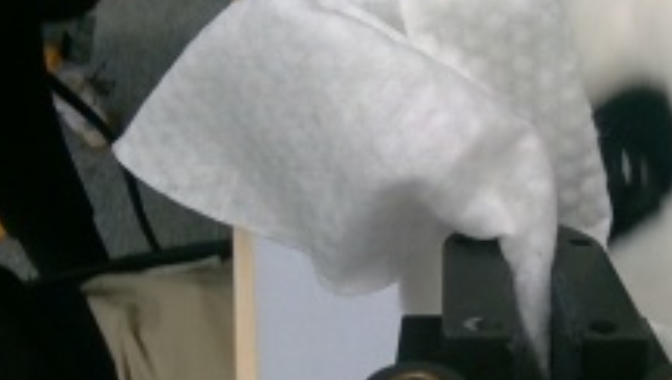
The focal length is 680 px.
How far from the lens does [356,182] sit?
0.346ft

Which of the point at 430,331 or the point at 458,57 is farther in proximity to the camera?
the point at 458,57

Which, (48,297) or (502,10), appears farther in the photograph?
(48,297)

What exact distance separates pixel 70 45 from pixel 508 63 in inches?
58.34

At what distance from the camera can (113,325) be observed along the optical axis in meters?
0.38

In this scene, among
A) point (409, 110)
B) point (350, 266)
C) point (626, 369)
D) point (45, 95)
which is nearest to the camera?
point (626, 369)

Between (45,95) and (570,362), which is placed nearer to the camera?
(570,362)

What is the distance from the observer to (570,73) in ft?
0.35

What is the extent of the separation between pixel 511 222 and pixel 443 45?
0.03 m

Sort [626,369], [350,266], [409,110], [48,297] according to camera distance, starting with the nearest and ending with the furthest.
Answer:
[626,369] < [409,110] < [350,266] < [48,297]

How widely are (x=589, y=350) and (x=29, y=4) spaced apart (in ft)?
1.16

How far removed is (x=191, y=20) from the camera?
4.752 feet

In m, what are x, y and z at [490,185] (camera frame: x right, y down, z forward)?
(0.023, -0.001, 0.098)

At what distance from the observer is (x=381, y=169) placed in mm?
100

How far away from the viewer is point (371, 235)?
0.12 meters

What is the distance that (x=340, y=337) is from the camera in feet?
0.82

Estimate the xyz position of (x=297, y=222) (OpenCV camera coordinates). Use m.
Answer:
(-0.006, 0.006, 0.125)

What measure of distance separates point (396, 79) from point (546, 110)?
1.10 inches

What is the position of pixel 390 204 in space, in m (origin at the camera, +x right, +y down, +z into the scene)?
(0.009, 0.002, 0.106)

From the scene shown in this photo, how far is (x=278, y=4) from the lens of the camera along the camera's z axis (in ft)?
0.34

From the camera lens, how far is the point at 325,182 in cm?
11.1

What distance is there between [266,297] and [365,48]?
0.18m

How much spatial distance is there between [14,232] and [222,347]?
10.84 inches
